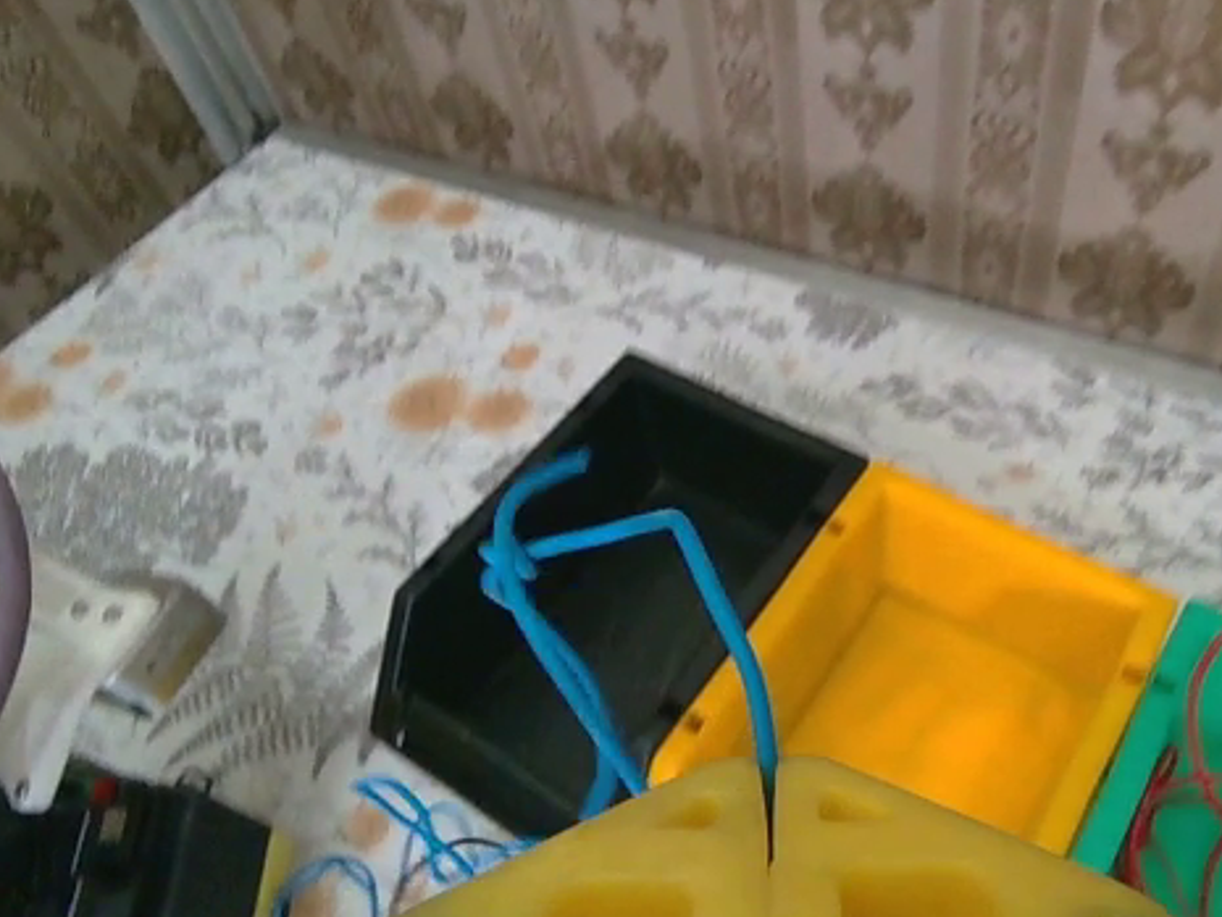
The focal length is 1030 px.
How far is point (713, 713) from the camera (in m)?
0.33
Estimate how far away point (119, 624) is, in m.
0.31
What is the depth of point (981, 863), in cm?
7.1
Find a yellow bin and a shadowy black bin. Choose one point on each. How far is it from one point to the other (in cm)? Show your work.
Yellow bin: pixel (947, 655), depth ≈ 42.0 cm
Shadowy black bin: pixel (445, 668), depth ≈ 40.2 cm
Offset across the image ≈ 20.0 cm
Depth offset = 42.0 − 40.2 = 1.8 cm
Straight-line distance = √(offset across the image² + depth offset²) = √(20.0² + 1.8²) = 20.1 cm
